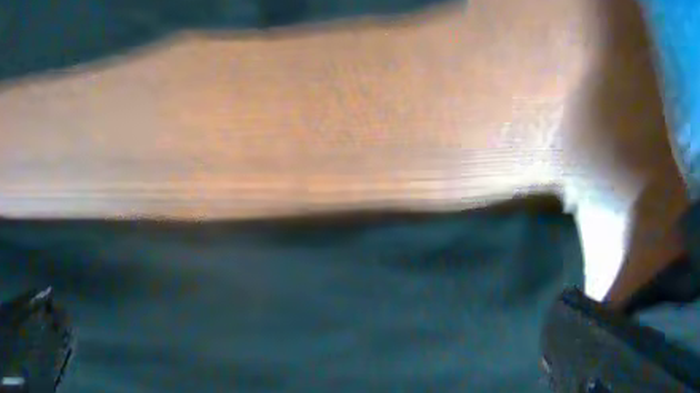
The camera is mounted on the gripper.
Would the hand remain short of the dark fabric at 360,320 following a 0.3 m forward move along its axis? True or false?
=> False
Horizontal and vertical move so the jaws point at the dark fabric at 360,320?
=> Right: 0.03 m / down: 0.15 m
